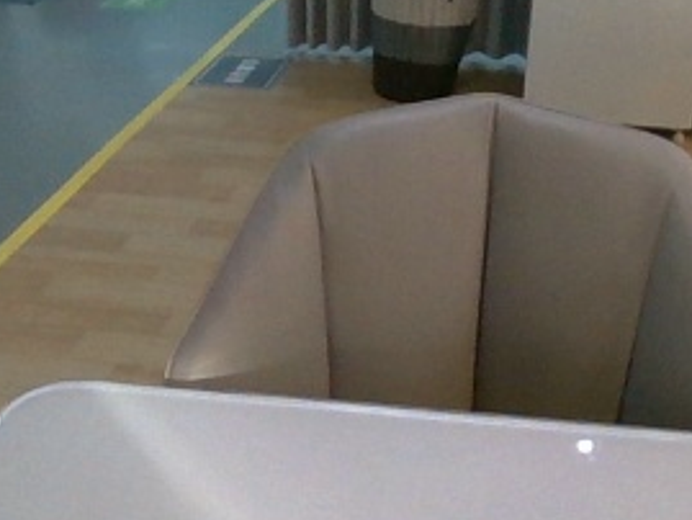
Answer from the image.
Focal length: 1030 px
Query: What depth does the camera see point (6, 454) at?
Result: About 0.715 metres.
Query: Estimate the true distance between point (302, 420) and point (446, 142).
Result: Around 0.250 metres, point to point.
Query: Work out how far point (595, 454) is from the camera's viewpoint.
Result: 0.711 metres from the camera.
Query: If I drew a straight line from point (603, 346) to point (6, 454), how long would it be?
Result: Around 0.457 metres, point to point.
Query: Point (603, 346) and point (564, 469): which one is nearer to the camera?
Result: Point (564, 469) is closer to the camera.
